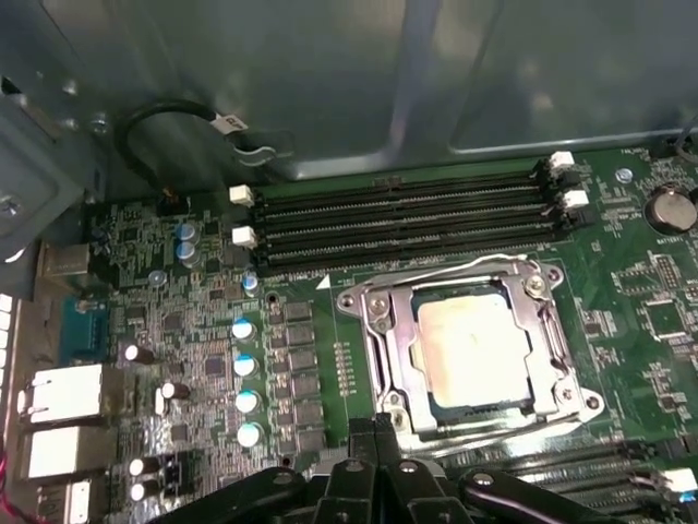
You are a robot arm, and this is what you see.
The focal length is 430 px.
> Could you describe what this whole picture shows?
The inside of a metal computer case is seen from above, with a green circuit board full of electronic parts. Long black slots run across the board near a square metal-framed socket. Part of a black gripper reaches in from the bottom edge.
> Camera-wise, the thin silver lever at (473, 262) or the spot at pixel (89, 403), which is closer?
the spot at pixel (89, 403)
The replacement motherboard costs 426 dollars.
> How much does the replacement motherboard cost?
426 dollars
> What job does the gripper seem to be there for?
It seems to be there for assembling or servicing a computer, working around the processor socket.
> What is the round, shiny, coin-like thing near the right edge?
A coin cell battery
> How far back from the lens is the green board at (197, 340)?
about 18.2 cm
